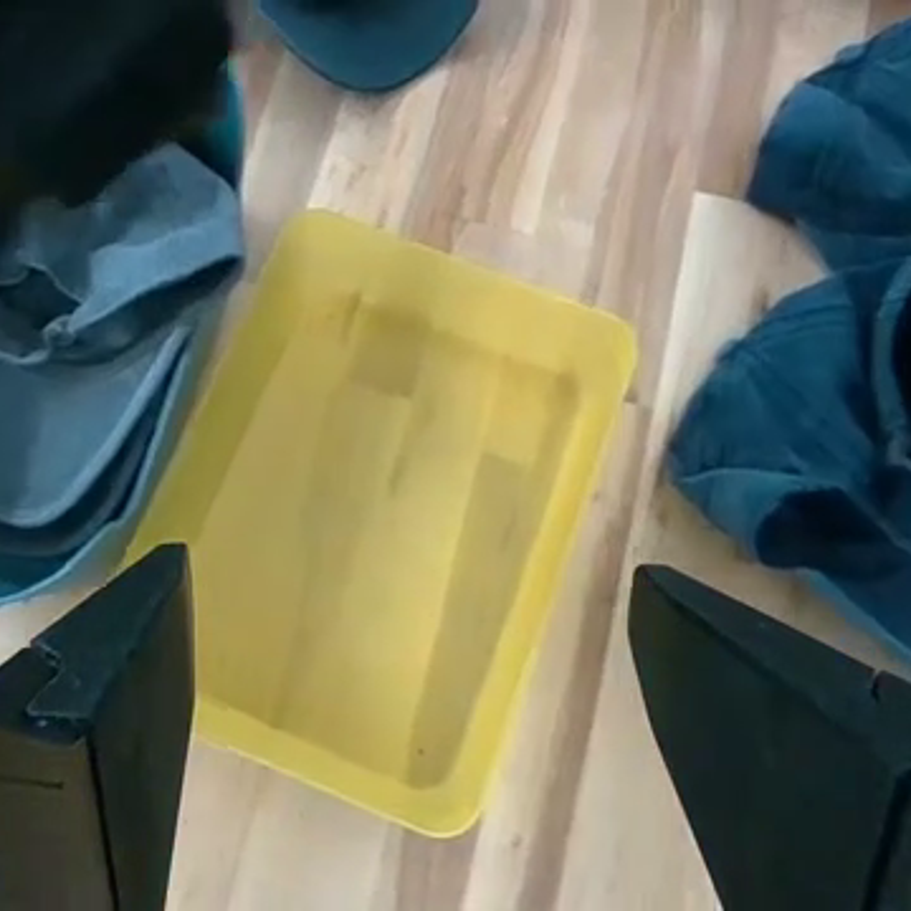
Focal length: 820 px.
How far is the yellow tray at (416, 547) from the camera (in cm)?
40.2
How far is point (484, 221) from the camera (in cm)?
48.8
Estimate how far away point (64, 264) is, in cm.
40.7
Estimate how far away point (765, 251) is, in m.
0.488
